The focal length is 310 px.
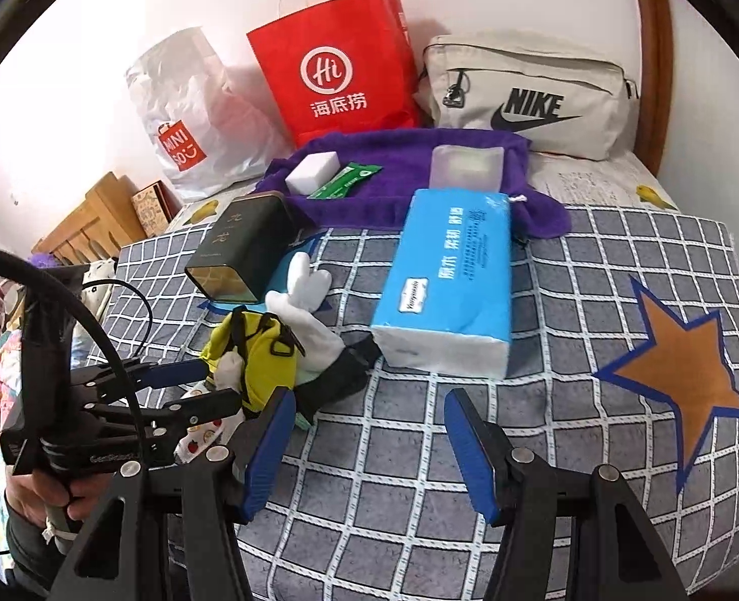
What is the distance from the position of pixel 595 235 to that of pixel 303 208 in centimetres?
32.9

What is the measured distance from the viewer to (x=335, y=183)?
15.81 inches

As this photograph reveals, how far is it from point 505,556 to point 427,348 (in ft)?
0.51

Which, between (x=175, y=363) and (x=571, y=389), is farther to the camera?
(x=175, y=363)

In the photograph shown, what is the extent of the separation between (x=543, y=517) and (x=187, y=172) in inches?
25.18

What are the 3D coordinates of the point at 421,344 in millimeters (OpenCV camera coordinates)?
(33, 28, 194)

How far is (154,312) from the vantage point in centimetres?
35.6

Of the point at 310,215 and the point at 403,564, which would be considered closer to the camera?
the point at 403,564

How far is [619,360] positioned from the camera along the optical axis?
0.18 m

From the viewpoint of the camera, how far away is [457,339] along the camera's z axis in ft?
0.58

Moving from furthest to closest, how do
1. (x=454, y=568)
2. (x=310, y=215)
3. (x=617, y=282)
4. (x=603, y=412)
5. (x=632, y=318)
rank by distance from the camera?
(x=310, y=215)
(x=617, y=282)
(x=632, y=318)
(x=603, y=412)
(x=454, y=568)

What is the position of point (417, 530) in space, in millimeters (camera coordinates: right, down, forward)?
(30, 142, 152)

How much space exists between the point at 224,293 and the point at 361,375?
0.623 feet

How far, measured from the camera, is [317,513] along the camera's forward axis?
0.17 m

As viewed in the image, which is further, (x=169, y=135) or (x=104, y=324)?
(x=169, y=135)

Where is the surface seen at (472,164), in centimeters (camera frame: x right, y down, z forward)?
(12.2, -16.3, 33.1)

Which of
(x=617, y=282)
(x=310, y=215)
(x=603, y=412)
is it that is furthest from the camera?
(x=310, y=215)

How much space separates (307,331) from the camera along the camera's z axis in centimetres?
23.6

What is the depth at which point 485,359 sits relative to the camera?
0.611 feet

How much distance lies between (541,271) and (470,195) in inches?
3.70

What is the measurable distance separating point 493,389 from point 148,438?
0.21 m

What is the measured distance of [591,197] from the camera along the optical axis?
308 mm

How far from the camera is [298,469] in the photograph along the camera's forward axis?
7.76 inches
